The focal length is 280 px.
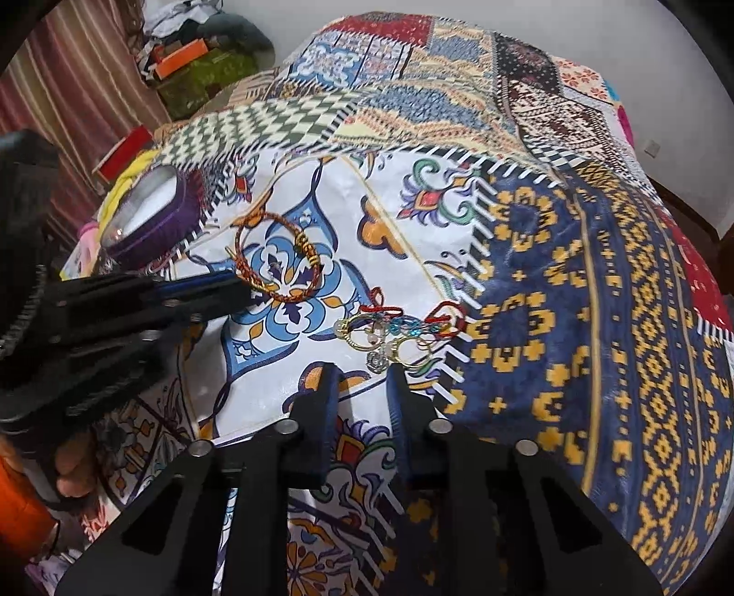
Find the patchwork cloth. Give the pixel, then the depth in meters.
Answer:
(597, 320), 0.082 meters

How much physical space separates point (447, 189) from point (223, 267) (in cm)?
14.7

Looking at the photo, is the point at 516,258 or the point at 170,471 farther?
the point at 516,258

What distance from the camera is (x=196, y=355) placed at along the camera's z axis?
136mm

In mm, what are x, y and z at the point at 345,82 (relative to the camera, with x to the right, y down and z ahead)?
(-34, -386, 400)

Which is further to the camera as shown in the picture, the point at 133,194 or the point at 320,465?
the point at 133,194

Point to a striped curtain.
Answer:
(68, 91)

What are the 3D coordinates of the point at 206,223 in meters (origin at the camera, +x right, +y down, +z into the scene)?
(-0.124, -0.059, 0.191)

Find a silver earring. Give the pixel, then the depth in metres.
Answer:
[376,361], 0.132 metres

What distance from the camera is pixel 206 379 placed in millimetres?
128

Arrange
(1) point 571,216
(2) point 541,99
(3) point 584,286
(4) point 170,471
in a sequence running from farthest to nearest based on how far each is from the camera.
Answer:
1. (2) point 541,99
2. (1) point 571,216
3. (3) point 584,286
4. (4) point 170,471

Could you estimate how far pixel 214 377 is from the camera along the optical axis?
0.13m

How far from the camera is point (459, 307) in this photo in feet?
0.45

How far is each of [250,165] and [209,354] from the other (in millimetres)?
142

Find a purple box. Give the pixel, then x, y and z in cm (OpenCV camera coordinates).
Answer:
(155, 228), at (-15.8, -5.3, 16.5)

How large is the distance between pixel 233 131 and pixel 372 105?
0.458 ft

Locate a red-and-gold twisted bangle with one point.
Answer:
(279, 261)

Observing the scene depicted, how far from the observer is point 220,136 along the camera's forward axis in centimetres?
23.2

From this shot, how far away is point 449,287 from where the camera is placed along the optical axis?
0.14 metres

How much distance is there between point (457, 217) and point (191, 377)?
0.17 meters

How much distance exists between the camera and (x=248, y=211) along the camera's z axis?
18.2 centimetres

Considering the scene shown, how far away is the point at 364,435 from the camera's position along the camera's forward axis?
11.5cm
